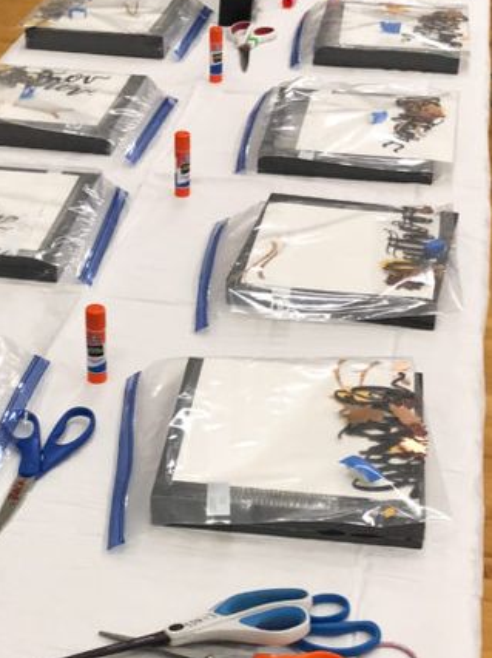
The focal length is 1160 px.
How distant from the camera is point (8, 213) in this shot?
4.88 ft

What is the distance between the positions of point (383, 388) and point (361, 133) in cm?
66

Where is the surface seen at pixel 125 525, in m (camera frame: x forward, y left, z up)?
(1.04, 0.11, -0.18)

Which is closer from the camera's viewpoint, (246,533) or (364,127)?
(246,533)

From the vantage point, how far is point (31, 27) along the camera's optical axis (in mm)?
2108

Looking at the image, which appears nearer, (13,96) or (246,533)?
(246,533)

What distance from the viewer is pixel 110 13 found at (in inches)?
85.2

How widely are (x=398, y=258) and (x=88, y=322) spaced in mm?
405

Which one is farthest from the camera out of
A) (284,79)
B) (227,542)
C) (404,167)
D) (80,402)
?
(284,79)

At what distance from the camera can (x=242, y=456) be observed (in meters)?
1.09

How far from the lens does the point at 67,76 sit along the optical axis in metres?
1.91

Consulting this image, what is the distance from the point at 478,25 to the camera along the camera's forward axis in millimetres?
2219

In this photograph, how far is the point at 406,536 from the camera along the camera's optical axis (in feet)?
3.33

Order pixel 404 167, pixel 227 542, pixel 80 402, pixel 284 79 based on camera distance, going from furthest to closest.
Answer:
1. pixel 284 79
2. pixel 404 167
3. pixel 80 402
4. pixel 227 542

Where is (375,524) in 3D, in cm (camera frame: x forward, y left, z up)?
(102, -11, -17)

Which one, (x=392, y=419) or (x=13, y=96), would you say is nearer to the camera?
(x=392, y=419)

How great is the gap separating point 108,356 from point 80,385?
62mm

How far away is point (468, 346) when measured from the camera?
131 cm

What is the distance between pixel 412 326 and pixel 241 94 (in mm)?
753

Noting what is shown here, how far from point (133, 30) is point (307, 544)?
131 cm

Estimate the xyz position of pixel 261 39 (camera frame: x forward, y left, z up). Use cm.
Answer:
(216, -3, 51)

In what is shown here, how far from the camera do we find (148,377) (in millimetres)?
1227

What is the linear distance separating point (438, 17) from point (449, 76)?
211mm
